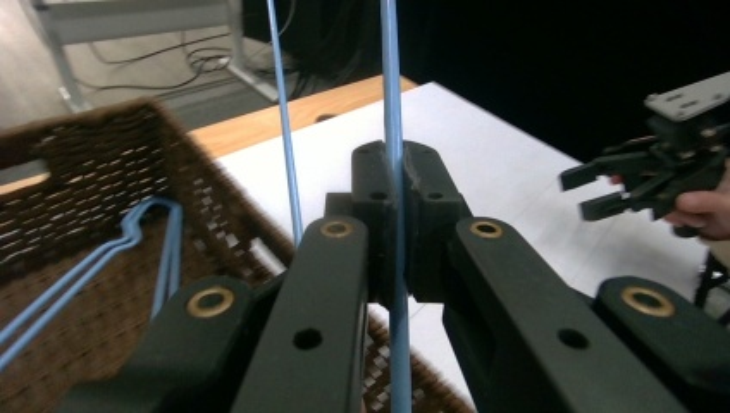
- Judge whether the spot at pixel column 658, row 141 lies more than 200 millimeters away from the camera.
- Yes
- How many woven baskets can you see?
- There is one woven basket.
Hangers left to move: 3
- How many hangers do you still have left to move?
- There are 3 hangers left to move.
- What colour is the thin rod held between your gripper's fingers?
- Light blue
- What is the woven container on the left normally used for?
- It is normally used for holding or storing things.
